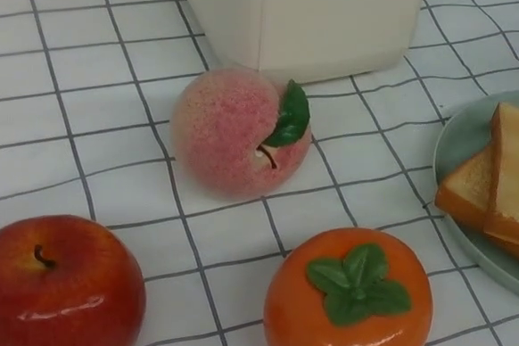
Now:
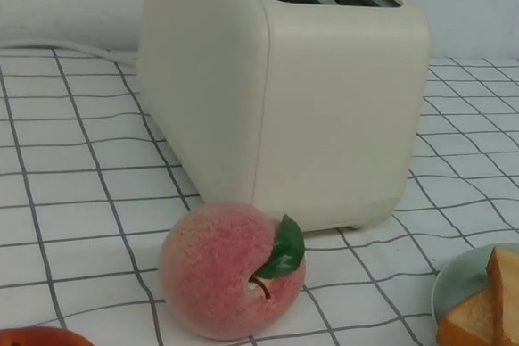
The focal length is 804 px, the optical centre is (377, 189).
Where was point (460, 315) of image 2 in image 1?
[459, 179]
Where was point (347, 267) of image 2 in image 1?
[355, 115]
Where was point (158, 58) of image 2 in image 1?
out of view
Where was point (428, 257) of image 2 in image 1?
[436, 103]
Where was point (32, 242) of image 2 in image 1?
[49, 92]
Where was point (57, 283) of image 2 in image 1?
[77, 137]
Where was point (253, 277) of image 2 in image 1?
[260, 146]
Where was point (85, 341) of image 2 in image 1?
[103, 233]
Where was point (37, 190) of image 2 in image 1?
[49, 32]
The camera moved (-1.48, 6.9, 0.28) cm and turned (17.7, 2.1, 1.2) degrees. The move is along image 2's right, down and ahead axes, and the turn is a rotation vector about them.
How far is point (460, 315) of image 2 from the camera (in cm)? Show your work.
Match in image 1: (459, 179)
Lens distortion: small
With the camera's turn undone = (459, 179) rotated by (-17.7, -2.1, -1.2) degrees = (435, 433)
Shift in y = 433 - 315 = 118 px
Pixels from centre = 433 - 189 = 244 px
Depth = (focal length · move down - pixels from centre · move ahead) / shift = (804 · 6.9 - 244 · 0.28) / 118 = (5547.6 - 68.32) / 118 = 5479.28 / 118 = 46.4 cm
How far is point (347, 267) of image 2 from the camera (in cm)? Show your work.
Match in image 1: (355, 115)
Lens distortion: small
With the camera's turn undone = (355, 115) rotated by (-17.7, -2.1, -1.2) degrees = (326, 367)
Shift in y = 367 - 267 = 100 px
Pixels from centre = 367 - 189 = 178 px
Depth = (focal length · move down - pixels from centre · move ahead) / shift = (804 · 6.9 - 178 · 0.28) / 100 = (5547.6 - 49.84) / 100 = 5497.76 / 100 = 55.0 cm
